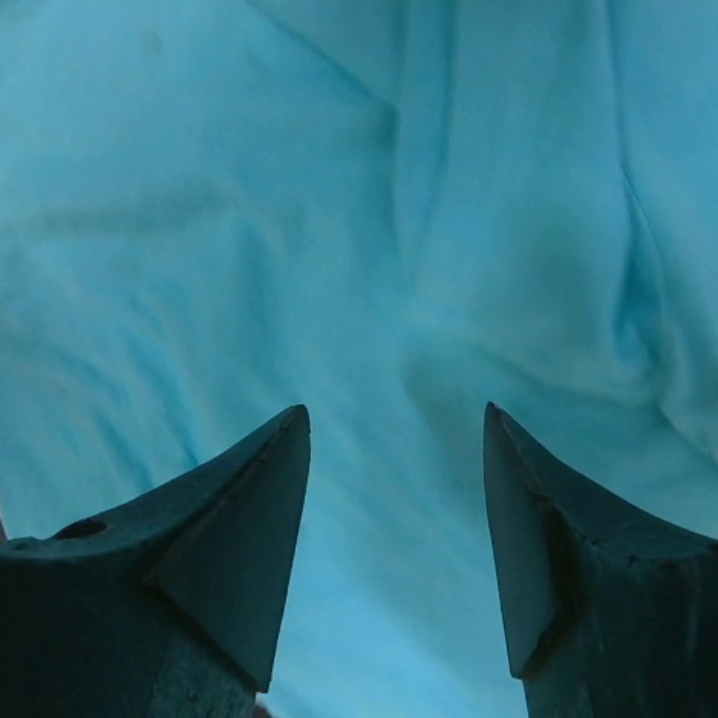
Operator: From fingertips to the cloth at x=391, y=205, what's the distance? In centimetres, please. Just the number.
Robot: 6.8
